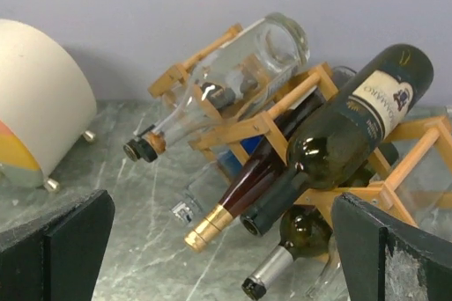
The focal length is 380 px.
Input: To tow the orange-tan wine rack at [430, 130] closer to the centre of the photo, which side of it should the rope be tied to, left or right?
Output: Left.
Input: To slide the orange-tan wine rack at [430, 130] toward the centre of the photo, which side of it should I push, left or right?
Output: Right.
